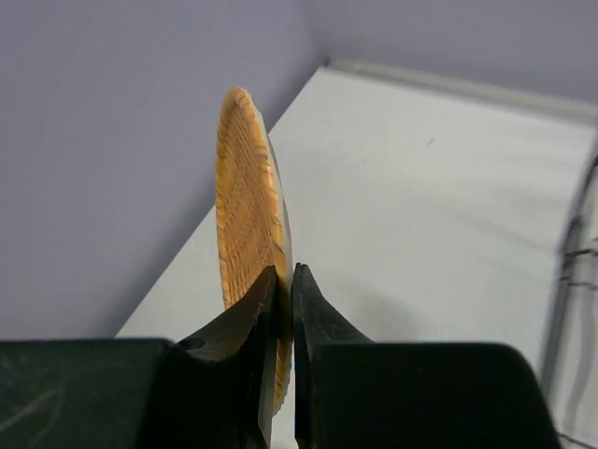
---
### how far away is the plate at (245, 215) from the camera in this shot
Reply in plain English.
The distance between the lens and the plate at (245, 215) is 8 inches.

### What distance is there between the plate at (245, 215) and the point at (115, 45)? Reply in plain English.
The segment joining the plate at (245, 215) and the point at (115, 45) has a length of 13 inches.

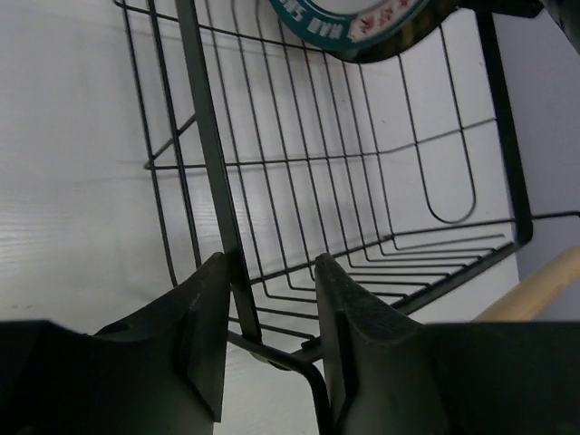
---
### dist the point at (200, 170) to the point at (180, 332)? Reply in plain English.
The direct distance between the point at (200, 170) and the point at (180, 332) works out to 9 inches.

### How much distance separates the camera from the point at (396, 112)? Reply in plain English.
The image puts the point at (396, 112) at a depth of 19 inches.

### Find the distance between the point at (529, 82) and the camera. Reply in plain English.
The distance between the lens and the point at (529, 82) is 27 inches.

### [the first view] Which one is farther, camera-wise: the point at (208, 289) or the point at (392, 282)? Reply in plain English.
Given the point at (208, 289) and the point at (392, 282), the farther one from the lens is the point at (208, 289).

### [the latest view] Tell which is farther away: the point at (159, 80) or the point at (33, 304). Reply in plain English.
In terms of distance to the camera, between the point at (159, 80) and the point at (33, 304) the larger belongs to the point at (159, 80).

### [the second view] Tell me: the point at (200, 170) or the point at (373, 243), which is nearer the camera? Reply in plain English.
Of the point at (200, 170) and the point at (373, 243), the lower depth value goes to the point at (200, 170).

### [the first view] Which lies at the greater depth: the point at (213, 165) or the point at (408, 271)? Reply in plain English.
Between the point at (408, 271) and the point at (213, 165), the one that lies farther from the camera is the point at (213, 165).

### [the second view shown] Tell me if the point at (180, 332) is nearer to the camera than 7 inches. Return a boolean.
true

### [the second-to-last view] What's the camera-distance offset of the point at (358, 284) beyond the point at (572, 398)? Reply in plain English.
The additional distance from the camera to the point at (358, 284), beyond the point at (572, 398), is 16 inches.

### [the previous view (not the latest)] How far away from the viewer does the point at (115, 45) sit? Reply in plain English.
The z-distance from the camera to the point at (115, 45) is 16 inches.

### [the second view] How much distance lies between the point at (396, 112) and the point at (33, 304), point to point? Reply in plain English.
The direct distance between the point at (396, 112) and the point at (33, 304) works out to 18 inches.

